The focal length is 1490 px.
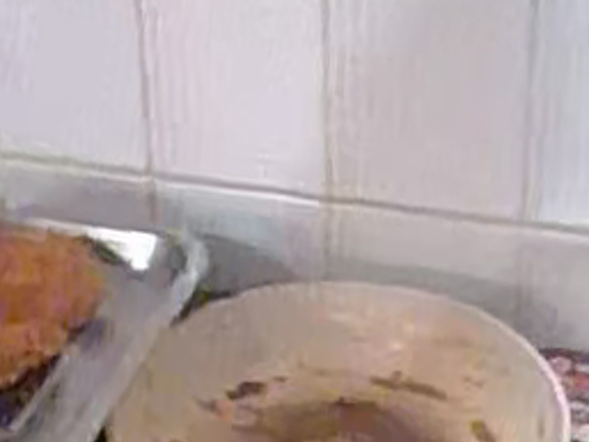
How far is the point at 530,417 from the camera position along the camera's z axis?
0.730 metres

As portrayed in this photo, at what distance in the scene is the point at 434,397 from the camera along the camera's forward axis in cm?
74.1

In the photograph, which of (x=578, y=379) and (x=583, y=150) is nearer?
(x=578, y=379)

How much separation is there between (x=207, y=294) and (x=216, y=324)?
23mm

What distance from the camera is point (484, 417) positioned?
73.3cm

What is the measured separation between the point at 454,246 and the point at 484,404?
0.097m

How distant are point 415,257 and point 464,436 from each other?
0.373 feet

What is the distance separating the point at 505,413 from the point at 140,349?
178mm

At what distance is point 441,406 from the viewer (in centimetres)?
74.0

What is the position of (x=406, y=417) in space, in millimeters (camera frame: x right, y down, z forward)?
(54, 96, 741)

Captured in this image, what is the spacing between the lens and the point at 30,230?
0.769 m

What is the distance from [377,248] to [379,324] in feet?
0.229

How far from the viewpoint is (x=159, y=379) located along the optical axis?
735 mm

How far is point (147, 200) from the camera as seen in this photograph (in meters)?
0.835

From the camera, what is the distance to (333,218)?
0.799m

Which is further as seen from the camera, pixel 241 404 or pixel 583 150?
pixel 583 150

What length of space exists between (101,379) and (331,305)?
0.132m

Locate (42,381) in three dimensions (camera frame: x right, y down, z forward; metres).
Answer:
(-0.116, 0.074, 0.685)

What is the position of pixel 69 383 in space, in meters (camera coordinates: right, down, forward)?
(-0.103, 0.075, 0.685)

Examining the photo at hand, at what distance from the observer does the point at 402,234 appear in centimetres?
80.0

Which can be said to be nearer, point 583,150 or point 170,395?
point 170,395
